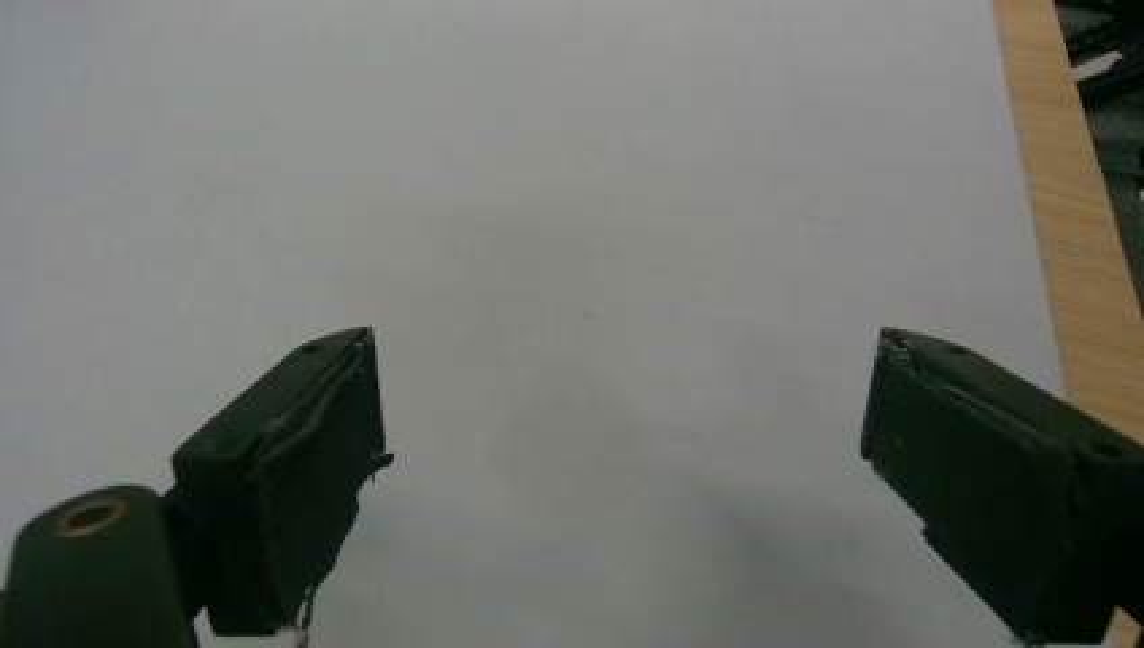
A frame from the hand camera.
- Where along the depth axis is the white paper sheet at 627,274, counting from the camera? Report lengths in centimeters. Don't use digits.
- Sixteen centimetres.
